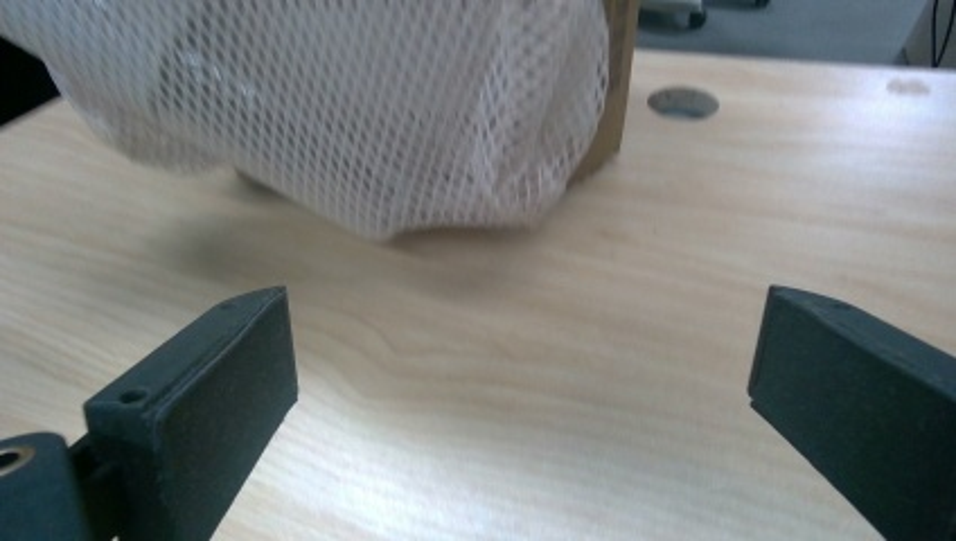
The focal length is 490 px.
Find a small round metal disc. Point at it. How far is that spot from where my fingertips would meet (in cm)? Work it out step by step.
Where the fingertips would meet: pixel (515, 298), depth ≈ 11.2 cm
Small round metal disc: pixel (682, 102), depth ≈ 35.8 cm
Ahead = object depth - fingertip depth = 35.8 - 11.2 = 24.6 cm
Right of the fingertips ≈ 14.1 cm
Down from the fingertips ≈ -12.9 cm
Straight-line distance = √(ahead² + right² + down²) = √(24.6² + 14.1² + (-12.9)²) = 31.2 cm
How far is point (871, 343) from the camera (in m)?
0.07
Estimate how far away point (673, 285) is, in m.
0.24
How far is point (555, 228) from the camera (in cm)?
27.5
